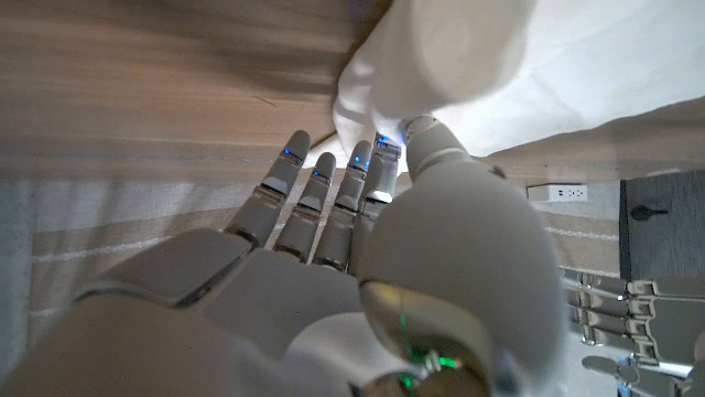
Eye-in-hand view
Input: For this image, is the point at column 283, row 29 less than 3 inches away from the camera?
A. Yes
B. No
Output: B.
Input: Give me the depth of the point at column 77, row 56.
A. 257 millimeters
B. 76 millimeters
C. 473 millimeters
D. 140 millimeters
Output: D.
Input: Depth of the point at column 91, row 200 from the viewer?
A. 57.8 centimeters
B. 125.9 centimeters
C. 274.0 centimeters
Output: A.
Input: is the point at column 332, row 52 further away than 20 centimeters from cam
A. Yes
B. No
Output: B.
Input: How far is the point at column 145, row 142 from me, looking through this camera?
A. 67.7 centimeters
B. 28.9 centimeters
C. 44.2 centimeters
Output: B.
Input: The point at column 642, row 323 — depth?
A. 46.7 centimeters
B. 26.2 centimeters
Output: B.
